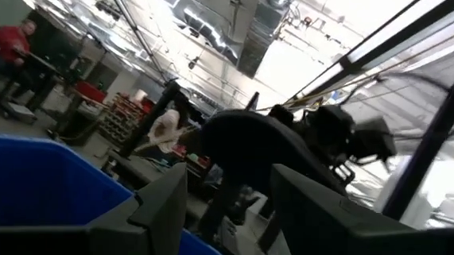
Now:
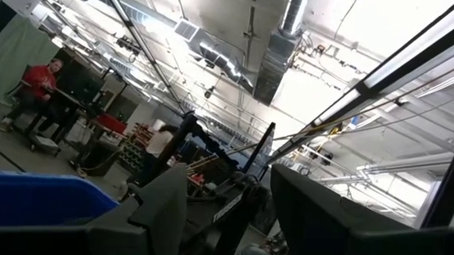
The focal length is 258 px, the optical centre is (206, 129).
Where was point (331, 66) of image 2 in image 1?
[316, 39]
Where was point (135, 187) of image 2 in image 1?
[115, 154]
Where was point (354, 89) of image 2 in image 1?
[337, 63]
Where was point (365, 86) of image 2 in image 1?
[348, 60]
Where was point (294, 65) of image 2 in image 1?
[280, 37]
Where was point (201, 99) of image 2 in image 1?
[184, 70]
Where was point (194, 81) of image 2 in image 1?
[177, 51]
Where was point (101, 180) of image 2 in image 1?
[81, 150]
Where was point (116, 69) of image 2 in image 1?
[95, 35]
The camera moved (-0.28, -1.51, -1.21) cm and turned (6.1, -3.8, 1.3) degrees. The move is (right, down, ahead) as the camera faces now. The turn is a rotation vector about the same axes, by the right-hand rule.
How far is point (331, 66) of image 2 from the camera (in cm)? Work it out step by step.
Match in image 1: (316, 39)
Lens distortion: small
With the camera's turn undone = (316, 39) rotated by (-6.1, 3.8, -1.3) degrees = (331, 64)
Shift in y = 64 − 66 = -2 px, too small to triangulate
Estimated depth ≈ 279.7 cm
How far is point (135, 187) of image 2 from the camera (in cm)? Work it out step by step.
Match in image 1: (115, 154)
Lens distortion: small
With the camera's turn undone = (115, 154) rotated by (-6.1, 3.8, -1.3) degrees = (133, 183)
Shift in y = 183 − 187 = -4 px, too small to triangulate
Estimated depth ≈ 105.6 cm
